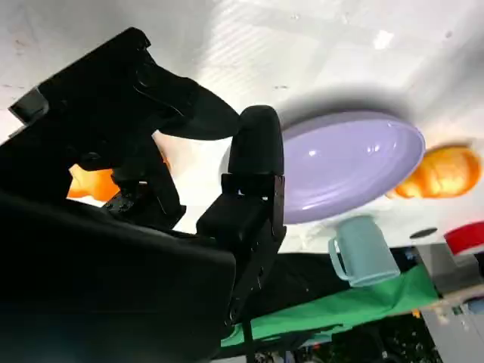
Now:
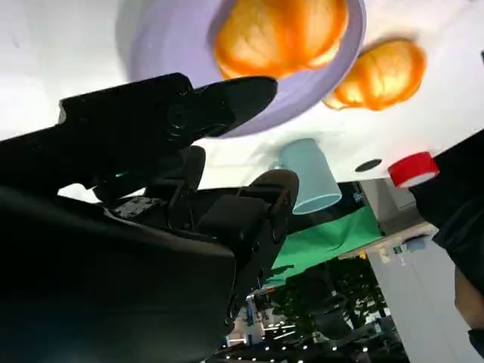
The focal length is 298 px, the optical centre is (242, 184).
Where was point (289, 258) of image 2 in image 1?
[337, 317]
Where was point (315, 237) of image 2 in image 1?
[365, 296]
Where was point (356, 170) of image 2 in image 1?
[410, 237]
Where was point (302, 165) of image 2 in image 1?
[360, 241]
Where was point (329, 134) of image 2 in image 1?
[384, 211]
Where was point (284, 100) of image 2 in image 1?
[346, 192]
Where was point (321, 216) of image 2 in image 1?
hidden
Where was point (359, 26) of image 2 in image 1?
[419, 148]
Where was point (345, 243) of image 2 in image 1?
[399, 304]
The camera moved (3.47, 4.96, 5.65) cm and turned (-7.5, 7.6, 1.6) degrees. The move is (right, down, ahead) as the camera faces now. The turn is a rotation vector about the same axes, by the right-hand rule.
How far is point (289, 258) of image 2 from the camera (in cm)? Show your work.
In image 1: (337, 317)
Lens distortion: small
With the camera's turn undone = (337, 317) rotated by (7.5, -7.6, -1.6) degrees = (294, 267)
Disparity in y = 267 - 258 = 9 px, too small to triangulate
Depth: about 94.8 cm
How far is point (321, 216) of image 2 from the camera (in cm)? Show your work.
In image 1: hidden, so can't triangulate
Depth: about 101.4 cm
